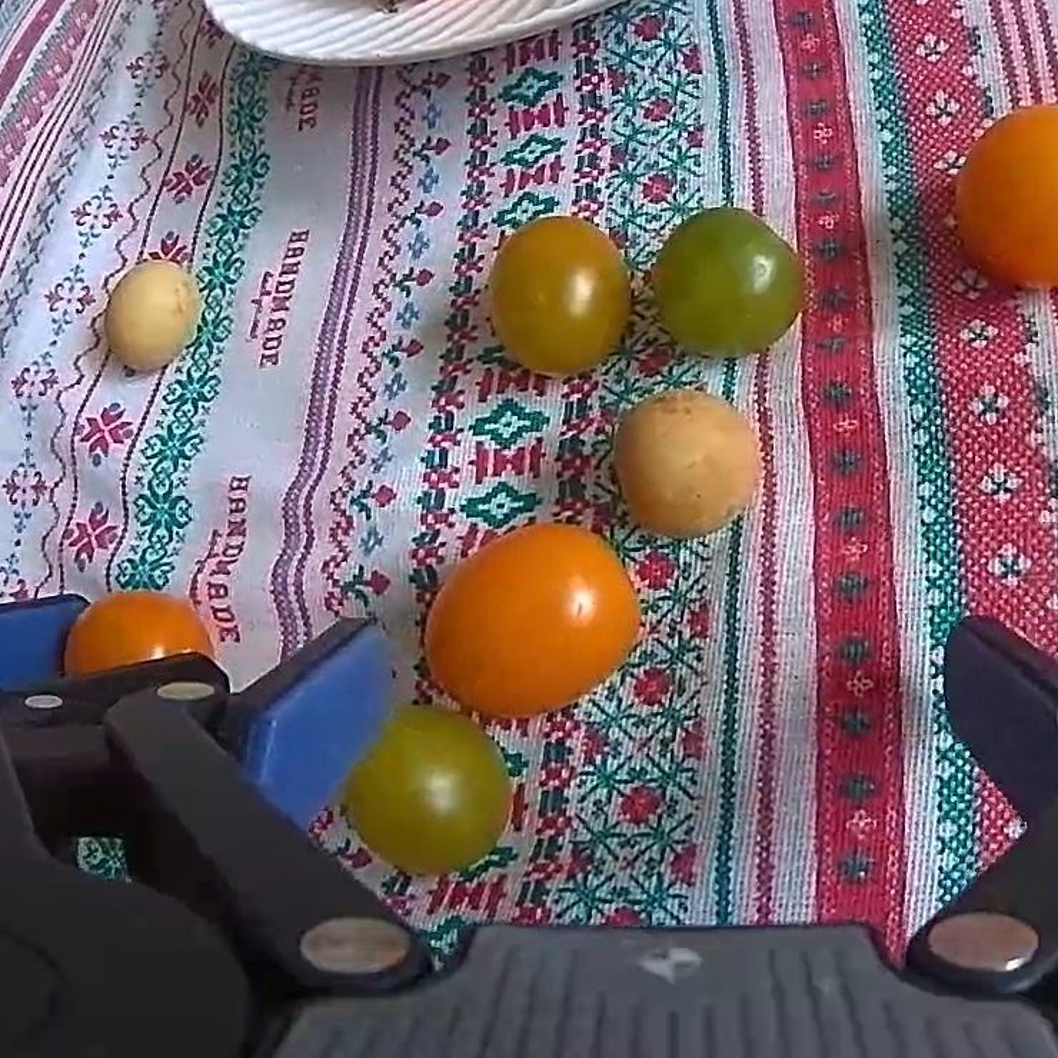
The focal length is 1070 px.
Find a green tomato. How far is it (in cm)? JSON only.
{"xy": [429, 785], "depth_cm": 16.2}
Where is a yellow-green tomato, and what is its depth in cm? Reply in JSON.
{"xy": [558, 292], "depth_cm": 20.2}
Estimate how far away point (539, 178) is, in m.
0.242
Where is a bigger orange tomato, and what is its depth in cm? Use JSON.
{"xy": [534, 618], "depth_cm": 16.8}
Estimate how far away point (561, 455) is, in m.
0.208
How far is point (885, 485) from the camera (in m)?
0.184
